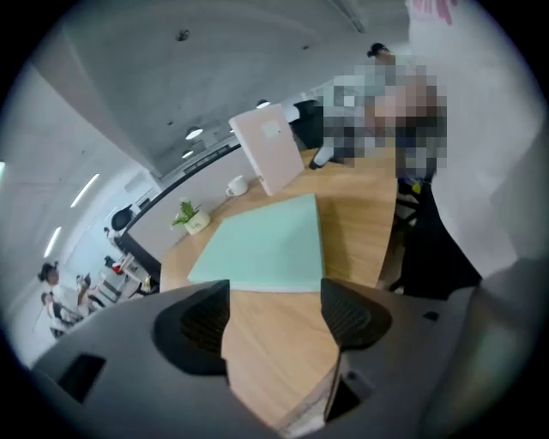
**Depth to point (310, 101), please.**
94.8cm

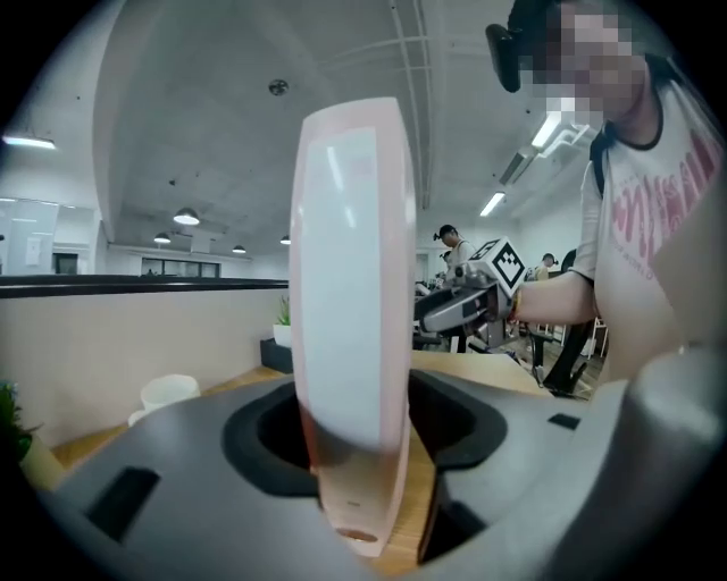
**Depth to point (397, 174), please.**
6.0cm

